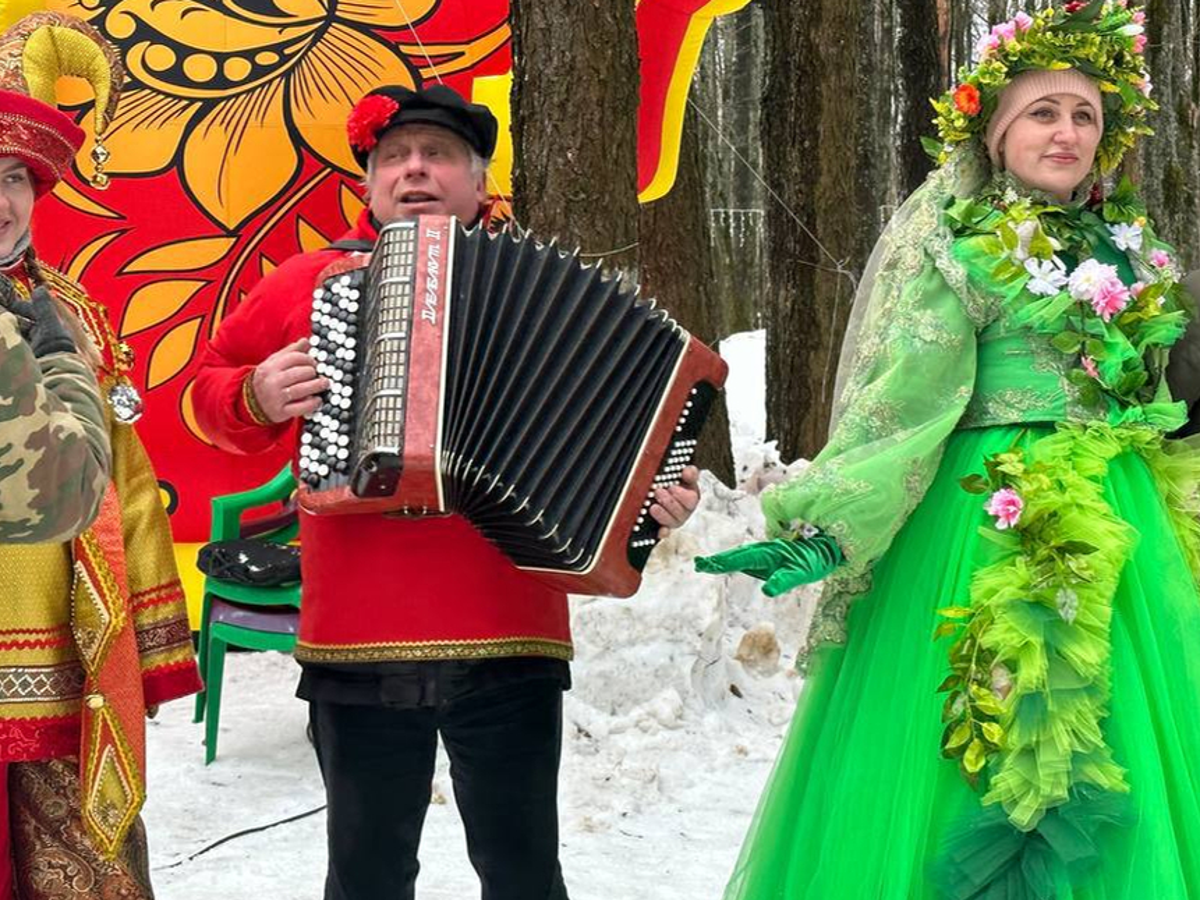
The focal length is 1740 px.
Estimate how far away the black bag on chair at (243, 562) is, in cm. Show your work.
Opposite edges: (197, 562), (300, 562)
Physical span ≈ 36.9 cm
Span in pixels = 300 − 197 = 103 px
Depth = focal length × physical span / span in pixels = 1740 × 36.9 / 103 = 623.4 cm
